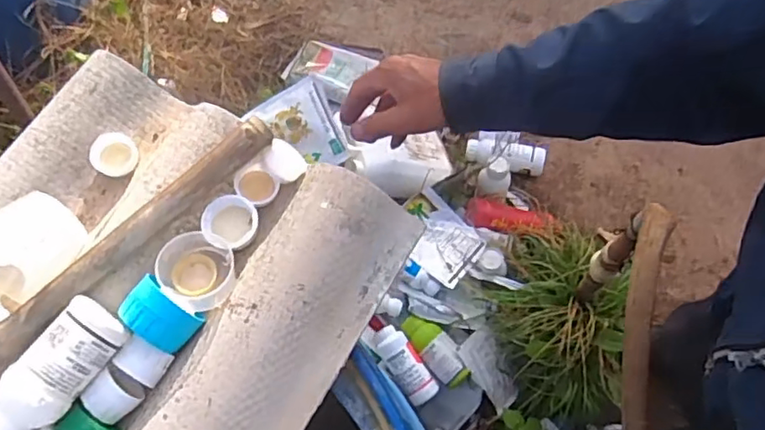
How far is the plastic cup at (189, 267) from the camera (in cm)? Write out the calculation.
Edge pixels: (195, 230), (195, 313)
True size ≈ 6.4 cm
Apparent size = 313 - 230 = 83 px
Focal length ≈ 600 px
Distance from the camera = focal length · true size / apparent size = 600 · 6.4 / 83 = 46.3 cm
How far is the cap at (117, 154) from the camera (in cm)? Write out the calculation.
Edge pixels: (88, 155), (139, 155)
True size ≈ 4.5 cm
Apparent size = 139 - 88 = 51 px
Distance from the camera = focal length · true size / apparent size = 600 · 4.5 / 51 = 52.9 cm
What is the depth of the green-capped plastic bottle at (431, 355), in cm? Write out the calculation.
Edge pixels: (410, 315), (460, 383)
True size ≈ 16.6 cm
Apparent size = √((460 - 410)² + (383 - 315)²) = 84 px
Distance from the camera = focal length · true size / apparent size = 600 · 16.6 / 84 = 118.6 cm
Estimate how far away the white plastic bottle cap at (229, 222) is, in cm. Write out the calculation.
Edge pixels: (200, 222), (259, 222)
True size ≈ 4.8 cm
Apparent size = 259 - 200 = 59 px
Distance from the camera = focal length · true size / apparent size = 600 · 4.8 / 59 = 48.8 cm
